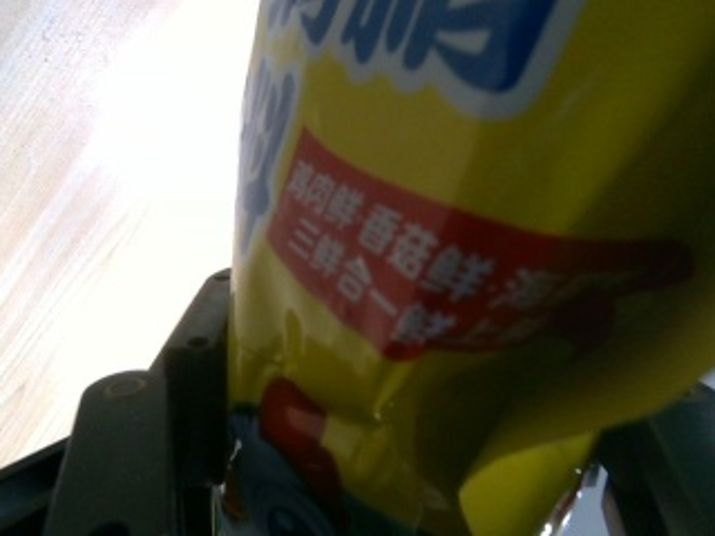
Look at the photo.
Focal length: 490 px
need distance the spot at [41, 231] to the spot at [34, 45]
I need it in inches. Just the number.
3.3
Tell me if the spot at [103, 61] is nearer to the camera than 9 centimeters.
No.
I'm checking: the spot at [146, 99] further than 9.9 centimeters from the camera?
Yes.
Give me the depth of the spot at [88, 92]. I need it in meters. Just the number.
0.185
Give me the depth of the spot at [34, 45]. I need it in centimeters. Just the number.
15.4
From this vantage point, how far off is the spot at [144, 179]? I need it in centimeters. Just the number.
25.2
